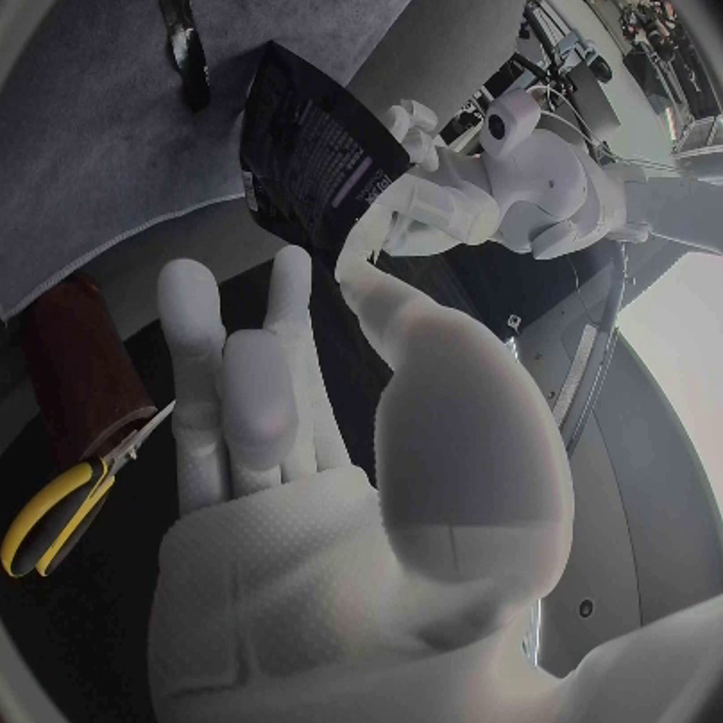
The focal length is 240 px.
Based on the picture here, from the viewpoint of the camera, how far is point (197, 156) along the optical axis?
0.138 meters

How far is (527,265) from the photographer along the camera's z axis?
6.796ft

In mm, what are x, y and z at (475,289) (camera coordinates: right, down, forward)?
(1187, -603, 2297)

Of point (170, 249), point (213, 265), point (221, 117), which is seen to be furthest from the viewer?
point (213, 265)

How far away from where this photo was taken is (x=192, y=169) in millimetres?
142

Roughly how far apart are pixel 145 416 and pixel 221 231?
0.193 meters

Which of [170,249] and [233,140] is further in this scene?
[170,249]

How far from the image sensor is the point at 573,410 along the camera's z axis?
1.647 feet

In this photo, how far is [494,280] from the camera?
7.266 feet

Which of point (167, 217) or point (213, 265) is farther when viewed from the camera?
point (213, 265)

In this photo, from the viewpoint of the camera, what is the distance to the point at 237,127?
0.482ft

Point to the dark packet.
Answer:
[303, 142]

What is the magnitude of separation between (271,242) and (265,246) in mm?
10

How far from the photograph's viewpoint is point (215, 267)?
28.8 centimetres

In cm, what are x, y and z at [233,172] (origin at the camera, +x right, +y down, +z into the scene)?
(-12.2, -14.4, 18.2)

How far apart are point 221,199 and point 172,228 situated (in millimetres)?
54

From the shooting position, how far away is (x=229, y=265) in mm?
315

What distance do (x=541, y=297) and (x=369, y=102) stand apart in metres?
2.711
